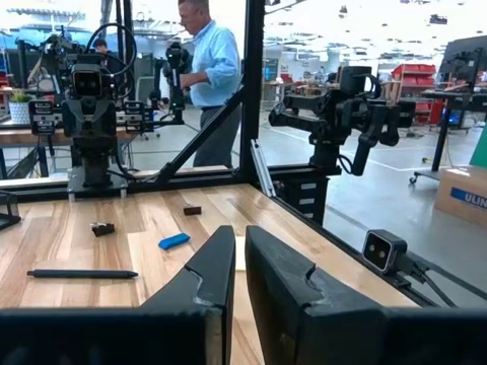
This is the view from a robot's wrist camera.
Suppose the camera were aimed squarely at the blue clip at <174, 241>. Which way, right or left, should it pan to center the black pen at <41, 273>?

Left.

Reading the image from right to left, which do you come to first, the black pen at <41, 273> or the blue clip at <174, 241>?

The blue clip.

